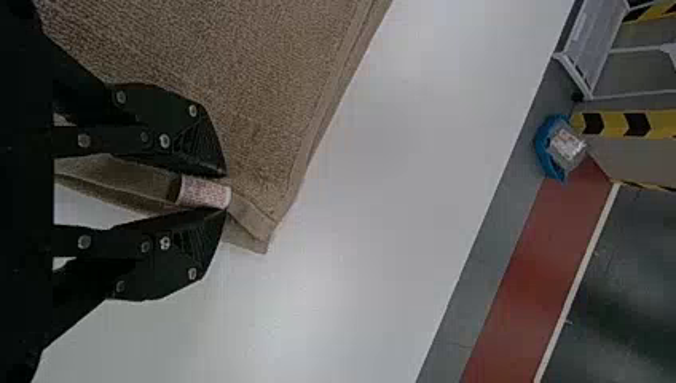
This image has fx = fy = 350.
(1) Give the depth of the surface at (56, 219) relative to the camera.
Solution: 170 mm
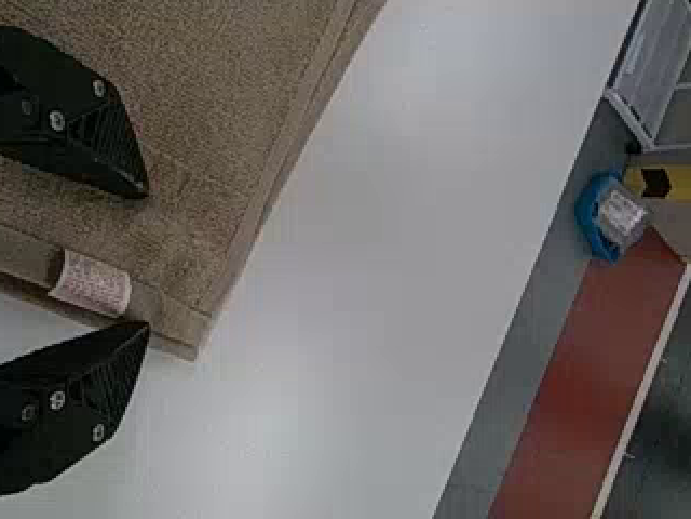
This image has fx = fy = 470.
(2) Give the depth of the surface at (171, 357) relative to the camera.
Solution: 211 mm
